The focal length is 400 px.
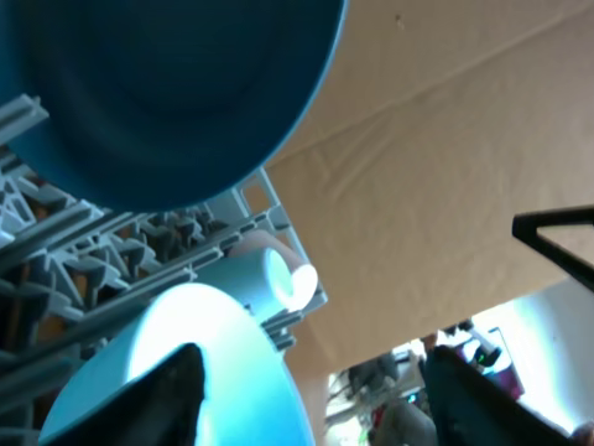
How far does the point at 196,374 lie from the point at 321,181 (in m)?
0.62

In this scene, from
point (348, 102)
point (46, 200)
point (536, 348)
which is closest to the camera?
point (46, 200)

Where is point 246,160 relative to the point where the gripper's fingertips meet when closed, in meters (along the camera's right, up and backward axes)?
(-0.025, 0.060, -0.073)

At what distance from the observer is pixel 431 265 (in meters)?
0.69

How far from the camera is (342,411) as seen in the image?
244.3 centimetres

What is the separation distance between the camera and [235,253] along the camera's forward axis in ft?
1.48

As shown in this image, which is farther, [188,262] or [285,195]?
[285,195]

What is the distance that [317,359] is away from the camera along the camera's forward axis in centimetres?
74.5

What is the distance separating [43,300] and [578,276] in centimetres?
32.5

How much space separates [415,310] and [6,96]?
0.66 metres

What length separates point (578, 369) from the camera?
3000 mm

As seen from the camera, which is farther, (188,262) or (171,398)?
(188,262)

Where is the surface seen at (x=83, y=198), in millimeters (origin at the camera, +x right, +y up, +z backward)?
(-103, 12, -198)

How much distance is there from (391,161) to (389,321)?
0.29 metres

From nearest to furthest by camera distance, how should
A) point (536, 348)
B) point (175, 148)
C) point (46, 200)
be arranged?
point (175, 148)
point (46, 200)
point (536, 348)

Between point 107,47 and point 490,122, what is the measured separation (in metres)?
0.60

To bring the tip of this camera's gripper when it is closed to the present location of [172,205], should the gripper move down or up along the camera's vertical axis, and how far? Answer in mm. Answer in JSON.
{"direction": "up", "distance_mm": 42}

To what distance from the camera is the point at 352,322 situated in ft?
2.43

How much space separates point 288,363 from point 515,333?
118.86 inches

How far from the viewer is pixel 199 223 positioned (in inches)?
18.81

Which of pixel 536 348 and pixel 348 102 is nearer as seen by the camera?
pixel 348 102

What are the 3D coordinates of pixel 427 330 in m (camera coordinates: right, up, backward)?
(0.238, -0.195, -0.721)

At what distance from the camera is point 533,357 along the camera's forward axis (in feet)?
9.93

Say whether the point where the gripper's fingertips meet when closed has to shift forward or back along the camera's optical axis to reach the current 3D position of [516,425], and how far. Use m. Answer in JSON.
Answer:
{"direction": "back", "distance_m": 0.038}

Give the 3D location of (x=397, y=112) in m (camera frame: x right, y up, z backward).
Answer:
(0.166, 0.182, -0.652)

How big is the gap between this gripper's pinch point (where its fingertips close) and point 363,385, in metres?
2.82

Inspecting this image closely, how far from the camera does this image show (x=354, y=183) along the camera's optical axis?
27.05 inches
